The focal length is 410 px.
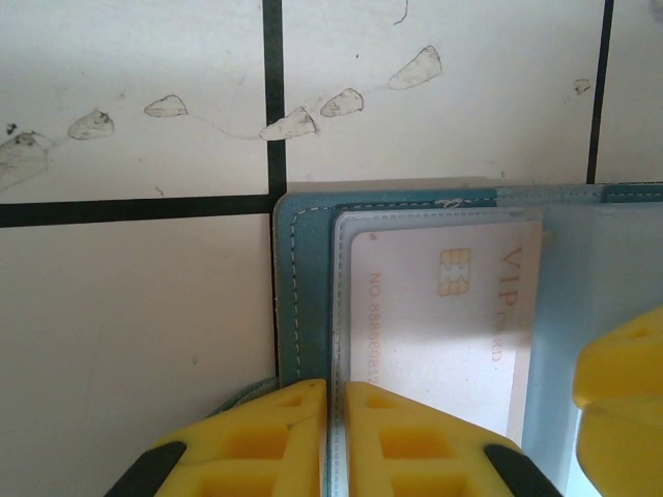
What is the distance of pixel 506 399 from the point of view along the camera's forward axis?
113 millimetres

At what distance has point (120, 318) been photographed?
7.8cm

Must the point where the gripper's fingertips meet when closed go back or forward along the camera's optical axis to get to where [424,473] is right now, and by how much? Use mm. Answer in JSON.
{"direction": "back", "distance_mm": 37}

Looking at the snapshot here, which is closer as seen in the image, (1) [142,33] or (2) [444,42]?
(1) [142,33]

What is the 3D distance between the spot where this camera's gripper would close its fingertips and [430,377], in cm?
2.5

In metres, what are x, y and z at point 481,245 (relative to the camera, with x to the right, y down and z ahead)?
(0.037, -0.001, 0.099)

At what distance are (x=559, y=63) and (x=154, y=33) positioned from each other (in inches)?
4.08

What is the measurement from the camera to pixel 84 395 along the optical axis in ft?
0.255

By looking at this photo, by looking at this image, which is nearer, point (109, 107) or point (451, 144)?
point (109, 107)

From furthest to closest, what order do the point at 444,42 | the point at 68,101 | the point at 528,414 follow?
the point at 528,414 → the point at 444,42 → the point at 68,101

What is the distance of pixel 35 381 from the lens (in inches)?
2.91

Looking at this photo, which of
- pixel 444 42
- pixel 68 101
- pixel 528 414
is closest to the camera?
pixel 68 101

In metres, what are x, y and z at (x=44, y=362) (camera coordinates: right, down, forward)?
(-0.052, 0.020, 0.074)

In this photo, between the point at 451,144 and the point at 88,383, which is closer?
the point at 88,383

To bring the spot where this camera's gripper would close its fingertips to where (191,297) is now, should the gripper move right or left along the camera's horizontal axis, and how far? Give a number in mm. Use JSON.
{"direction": "left", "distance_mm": 29}

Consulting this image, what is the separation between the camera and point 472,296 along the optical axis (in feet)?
0.333

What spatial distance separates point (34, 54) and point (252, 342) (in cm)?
6.5

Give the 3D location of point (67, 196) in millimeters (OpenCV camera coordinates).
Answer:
(-46, -10, 71)

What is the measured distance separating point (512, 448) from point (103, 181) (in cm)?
8.1

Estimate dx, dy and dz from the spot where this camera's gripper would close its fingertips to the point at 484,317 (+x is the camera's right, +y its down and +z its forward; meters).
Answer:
(0.038, -0.017, 0.010)

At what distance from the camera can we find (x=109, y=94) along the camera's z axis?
0.071 meters

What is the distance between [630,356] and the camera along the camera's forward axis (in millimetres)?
88

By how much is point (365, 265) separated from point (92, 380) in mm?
59

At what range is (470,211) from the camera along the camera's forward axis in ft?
0.322

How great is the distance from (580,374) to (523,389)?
24mm

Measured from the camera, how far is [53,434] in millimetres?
77

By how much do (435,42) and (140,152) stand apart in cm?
7.0
